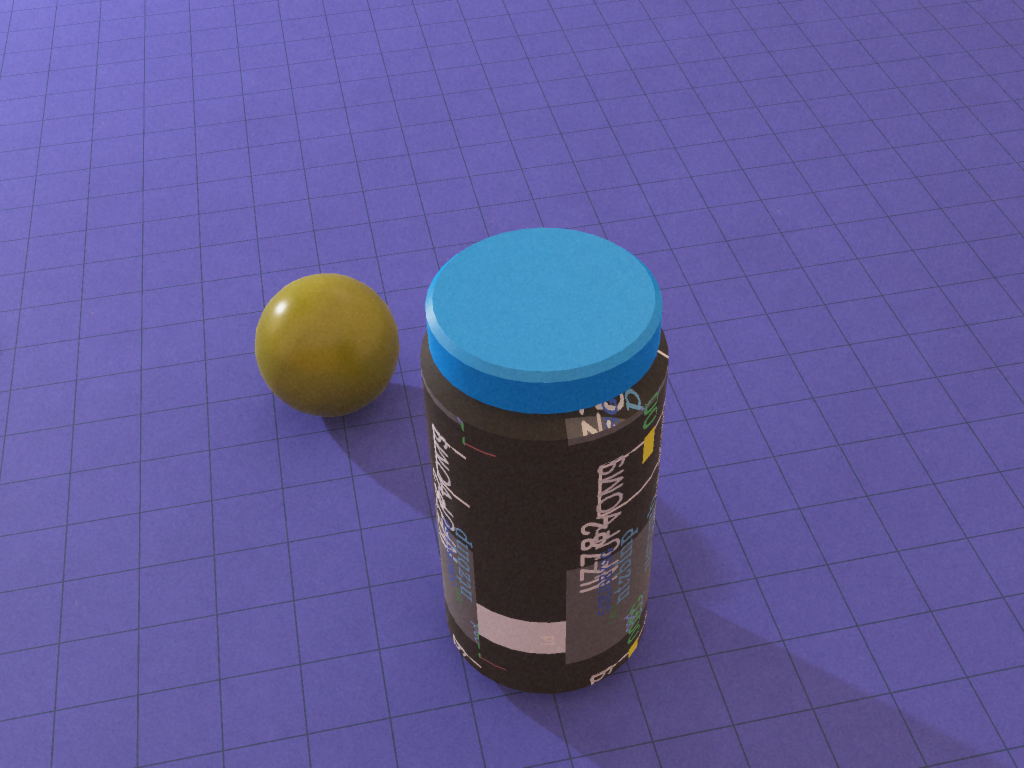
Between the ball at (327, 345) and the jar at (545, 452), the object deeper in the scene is the ball.
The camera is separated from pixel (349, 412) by 486 mm.
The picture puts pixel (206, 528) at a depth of 460 mm.
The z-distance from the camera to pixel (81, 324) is 546 mm.
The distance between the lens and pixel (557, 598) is 364 mm.
